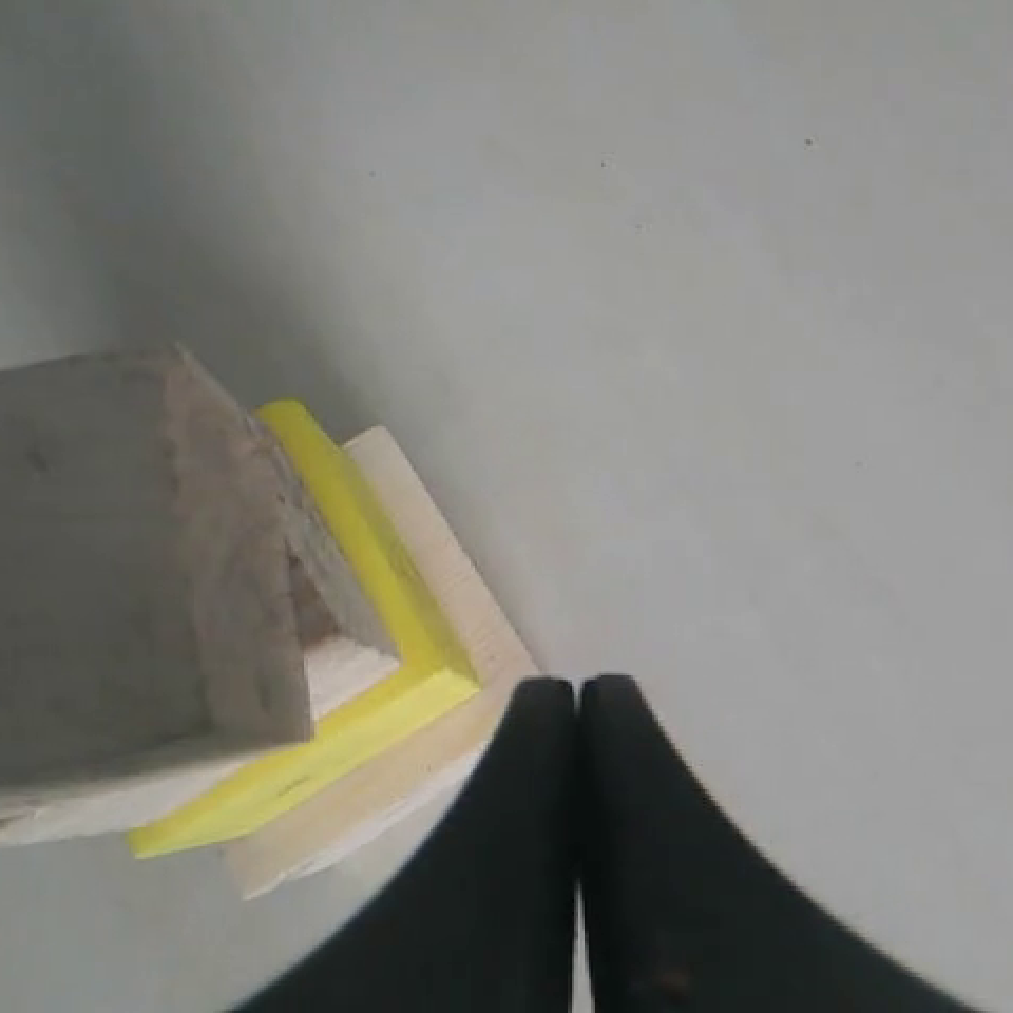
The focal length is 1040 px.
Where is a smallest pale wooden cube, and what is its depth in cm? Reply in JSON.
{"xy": [119, 564], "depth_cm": 10.2}
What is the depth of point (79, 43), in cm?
38.7
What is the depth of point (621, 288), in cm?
34.9
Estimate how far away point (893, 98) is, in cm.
36.4
